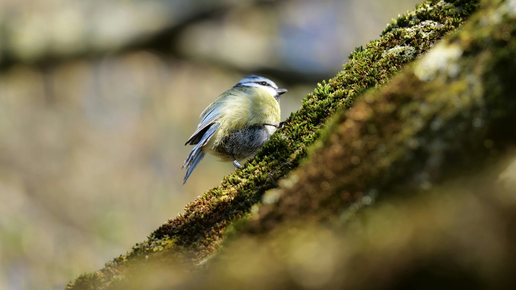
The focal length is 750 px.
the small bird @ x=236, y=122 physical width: 0.052 m.
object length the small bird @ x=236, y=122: 0.103 m.
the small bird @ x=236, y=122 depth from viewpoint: 0.591 m.
